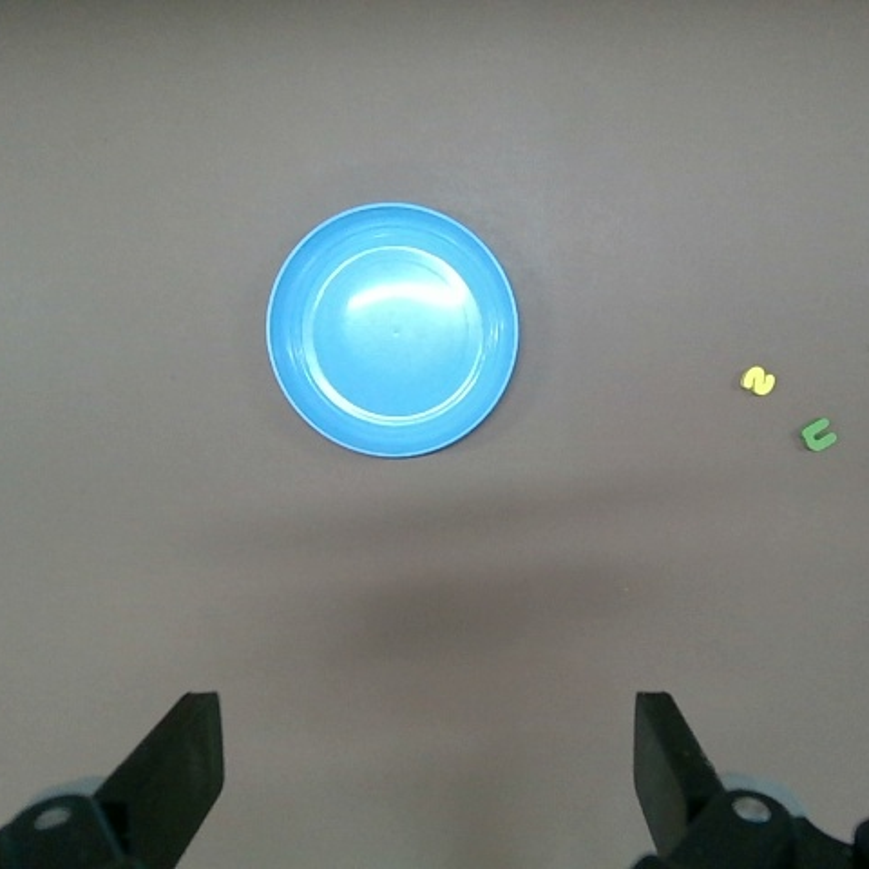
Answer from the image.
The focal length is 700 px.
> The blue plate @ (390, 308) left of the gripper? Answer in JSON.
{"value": true}
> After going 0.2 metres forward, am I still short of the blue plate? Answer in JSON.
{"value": true}
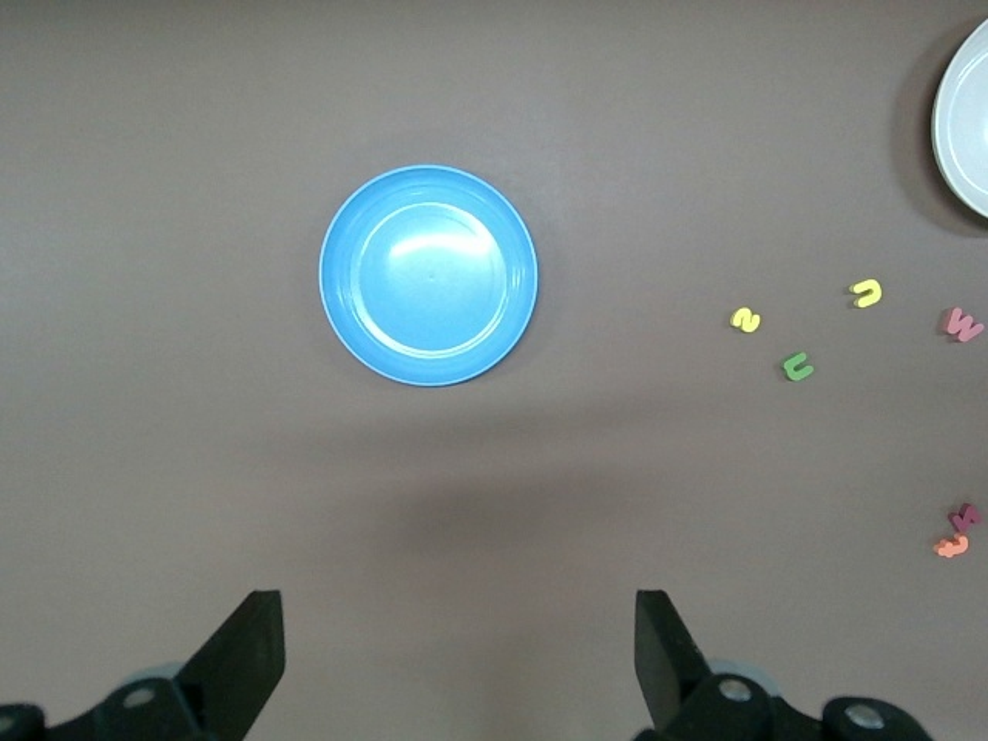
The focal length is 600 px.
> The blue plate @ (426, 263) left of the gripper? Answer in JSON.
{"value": true}
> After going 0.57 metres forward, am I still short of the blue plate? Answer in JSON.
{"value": false}
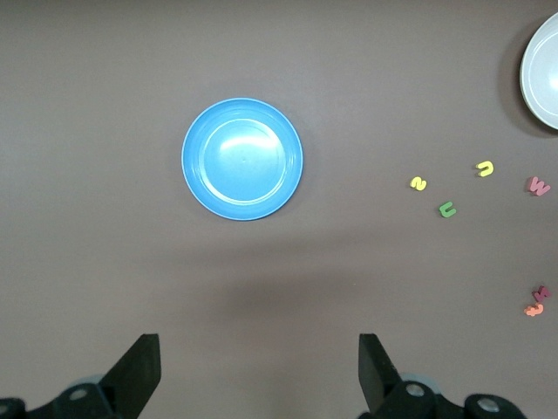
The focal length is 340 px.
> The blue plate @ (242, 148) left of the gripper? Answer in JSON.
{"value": true}
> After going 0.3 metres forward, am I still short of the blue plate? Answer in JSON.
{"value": true}
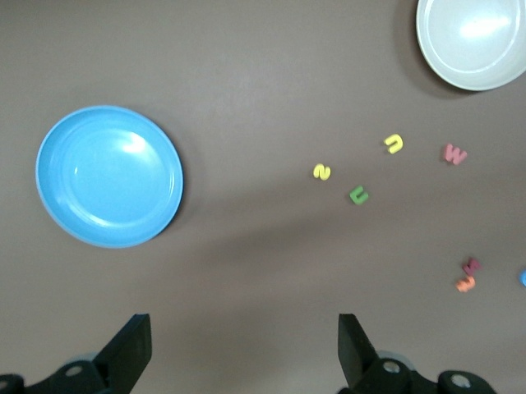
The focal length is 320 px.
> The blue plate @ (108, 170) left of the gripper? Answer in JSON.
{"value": true}
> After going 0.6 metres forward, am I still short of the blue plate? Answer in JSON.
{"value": false}
